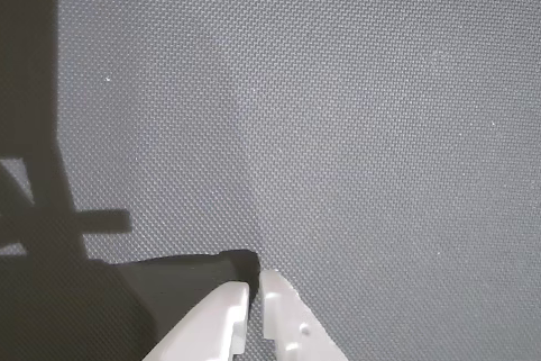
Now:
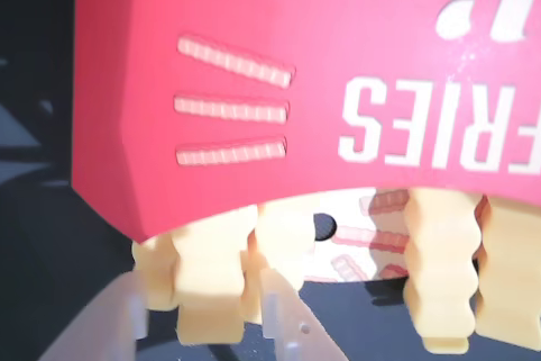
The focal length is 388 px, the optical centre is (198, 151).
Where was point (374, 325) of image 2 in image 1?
out of view
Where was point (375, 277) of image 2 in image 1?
out of view
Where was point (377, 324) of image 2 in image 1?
out of view
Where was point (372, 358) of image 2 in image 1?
out of view
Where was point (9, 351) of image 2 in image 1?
out of view
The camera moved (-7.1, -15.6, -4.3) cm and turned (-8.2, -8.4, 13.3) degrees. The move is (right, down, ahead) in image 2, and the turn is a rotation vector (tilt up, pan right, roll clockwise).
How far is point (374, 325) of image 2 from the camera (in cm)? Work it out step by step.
In image 1: out of view, so can't triangulate
Depth by eye ≈ 10.4 cm
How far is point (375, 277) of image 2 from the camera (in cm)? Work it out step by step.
In image 1: out of view, so can't triangulate
Depth by eye ≈ 9.7 cm
